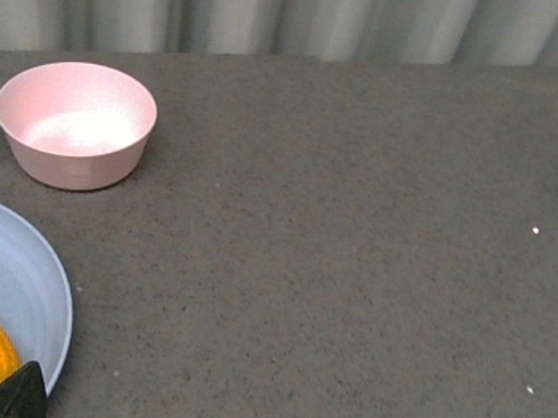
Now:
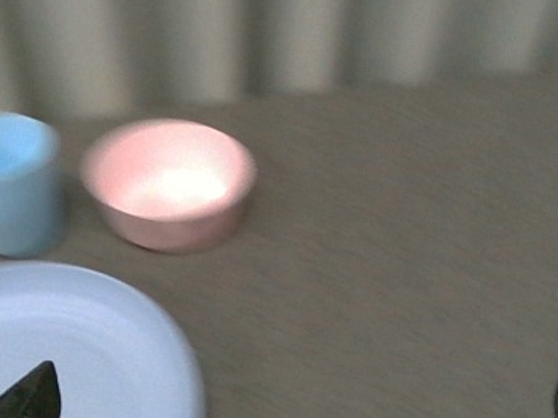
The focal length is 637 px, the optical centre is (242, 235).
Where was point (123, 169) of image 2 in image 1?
[32, 104]
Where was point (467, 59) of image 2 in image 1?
[390, 47]
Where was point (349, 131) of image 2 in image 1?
[266, 99]
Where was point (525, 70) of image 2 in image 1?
[442, 65]
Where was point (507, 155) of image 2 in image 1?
[411, 140]
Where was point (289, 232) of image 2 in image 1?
[190, 186]
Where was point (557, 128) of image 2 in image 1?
[461, 122]
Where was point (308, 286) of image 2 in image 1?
[200, 238]
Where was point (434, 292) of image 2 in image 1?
[319, 257]
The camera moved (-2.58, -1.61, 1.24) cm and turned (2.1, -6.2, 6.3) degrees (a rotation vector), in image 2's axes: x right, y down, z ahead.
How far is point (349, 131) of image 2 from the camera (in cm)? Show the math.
Same point in image 1: (266, 99)
Lens distortion: small
Corrected for the turn = (266, 99) rotated by (-2.1, 6.2, -6.3) degrees = (321, 117)
Shift in x = 321 - 349 = -28 px
Pixels from centre = 321 - 242 = 79 px
Depth = (focal length · move right - pixels from centre · move ahead) / shift = (637 · (-2.58) - 79 · 1.24) / (-28) = (-1643.46 - 97.96) / (-28) = -1741.42 / (-28) = 62.2 cm
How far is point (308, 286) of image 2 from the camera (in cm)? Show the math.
Same point in image 1: (200, 238)
Lens distortion: small
Corrected for the turn = (200, 238) rotated by (-2.1, 6.2, -6.3) degrees = (271, 262)
Shift in x = 271 - 308 = -37 px
Pixels from centre = 271 - 242 = 29 px
Depth = (focal length · move right - pixels from centre · move ahead) / shift = (637 · (-2.58) - 29 · 1.24) / (-37) = (-1643.46 - 35.96) / (-37) = -1679.42 / (-37) = 45.4 cm
